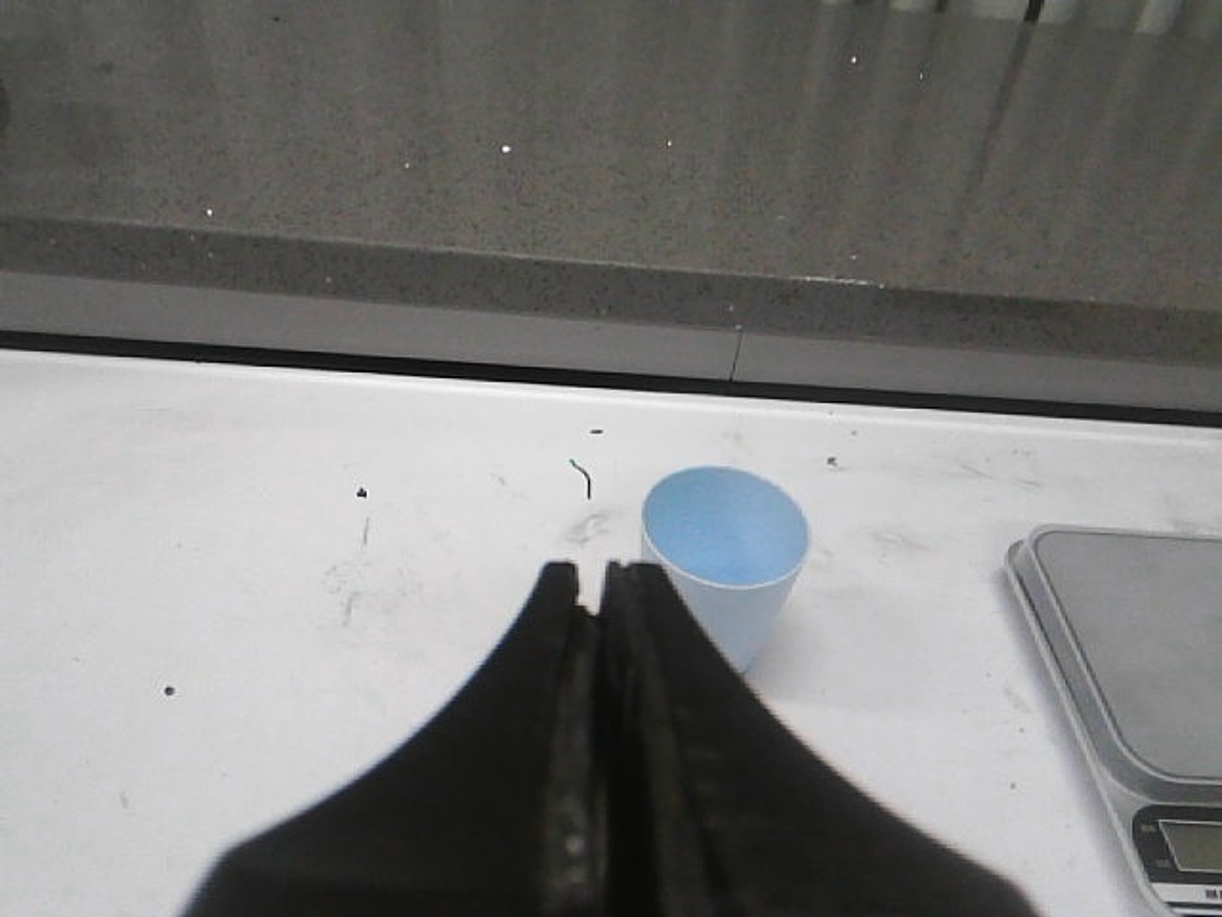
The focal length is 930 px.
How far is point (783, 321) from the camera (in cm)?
58.7
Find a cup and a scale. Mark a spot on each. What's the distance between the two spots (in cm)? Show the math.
Cup: at (722, 530), depth ≈ 46.0 cm
Scale: at (1121, 606), depth ≈ 45.4 cm
Difference in the image plane ≈ 19.4 cm
Depth difference = 46.0 − 45.4 = 0.6 cm
Total distance = √(difference in the image plane² + depth difference²) = √(19.4² + 0.6²) = 19.4 cm
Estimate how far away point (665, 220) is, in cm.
61.1
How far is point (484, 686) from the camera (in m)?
0.089
